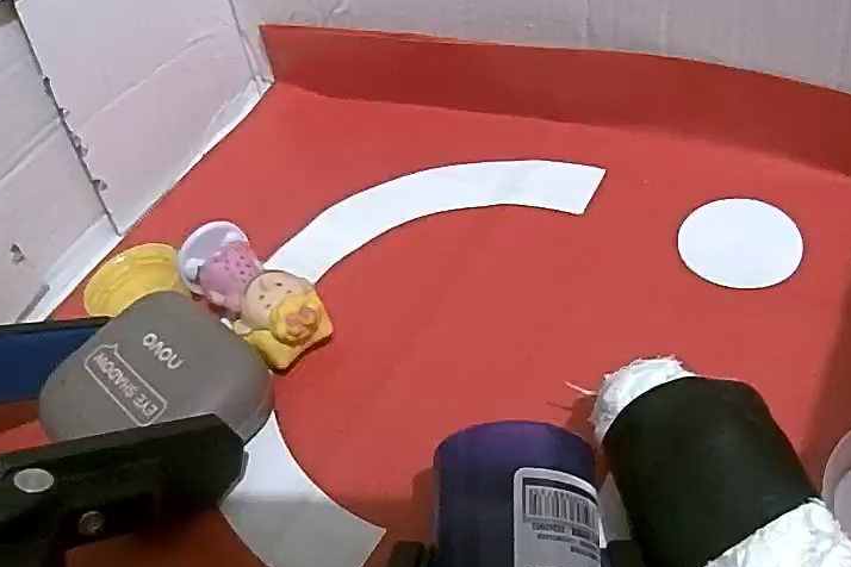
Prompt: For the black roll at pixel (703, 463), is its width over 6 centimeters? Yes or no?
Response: no

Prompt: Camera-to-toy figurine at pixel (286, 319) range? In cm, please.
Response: 15.7

